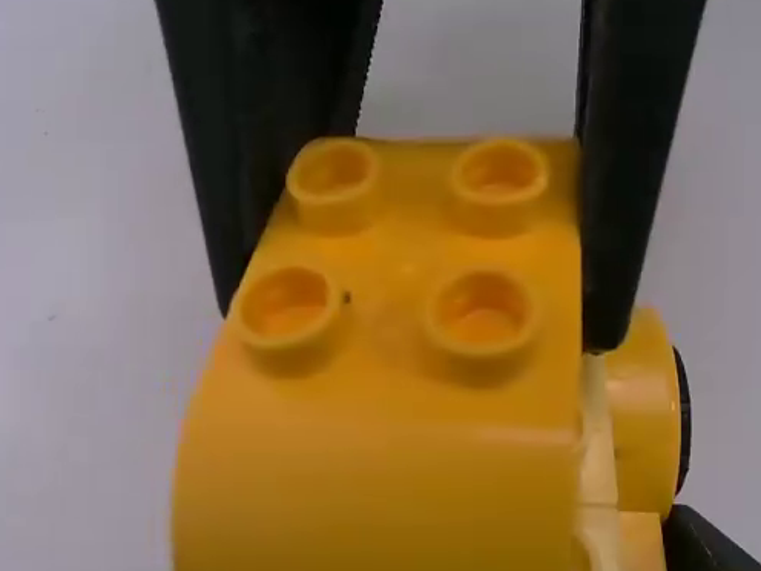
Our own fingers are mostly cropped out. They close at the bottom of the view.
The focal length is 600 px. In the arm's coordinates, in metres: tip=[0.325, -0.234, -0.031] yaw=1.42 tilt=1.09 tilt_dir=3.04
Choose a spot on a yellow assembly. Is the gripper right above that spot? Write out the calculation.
Yellow assembly: pixel (370, 521)
Going straight down, the gripper lands at: (464, 544)
Offset right in the picture ≈ -0.003 m
Offset up in the picture ≈ -0.013 m (measured in the arm's xy plane; from this camera angle, the point appears above the landing spot)
Picture right, in the arm's axes = (cos(yaw), sin(yaw)) = (cos(1.42), sin(1.42)) = (0.150, 0.989)
Picture up, in the arm's axes = (-sin(yaw), cos(yaw)) = (-0.989, 0.150)
Move = offset right × picture right + offset up × picture up = -0.003 × (0.150, 0.989) + (-0.013) × (-0.989, 0.150) = (0.012, -0.005) m
New position = tip + move = (0.325, -0.234) + (0.012, -0.005) = (0.337, -0.239) m
Length of the move = √(0.012² + (-0.005)²) = 0.013 m
Lined up (within 0.02 m)? 0.013 < 0.02, so yes
